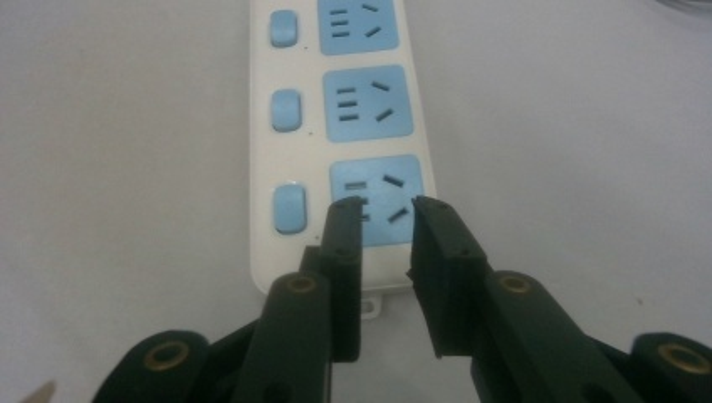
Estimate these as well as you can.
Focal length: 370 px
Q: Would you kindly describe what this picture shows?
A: A dark two-fingered gripper is in front of a white power strip with blue sockets and blue switches, which lies on a plain pale surface.
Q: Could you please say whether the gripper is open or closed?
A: The gripper is open, with a gap between its fingers.
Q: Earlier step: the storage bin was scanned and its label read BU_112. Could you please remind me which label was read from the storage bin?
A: It was BU_112.
Q: Between the power strip seen at (336, 143) and the blue switches seen at (286, 205), what's the distance, in m?
A: 0.031 m
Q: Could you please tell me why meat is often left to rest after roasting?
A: Resting helps the meat keep more of its juices when it is sliced.
Q: Out of the blue switches seen at (286, 205) and point (454, 131), which is closer in?
A: the blue switches seen at (286, 205)
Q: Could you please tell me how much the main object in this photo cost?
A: I'm sorry, but I can't tell its price from the photo.
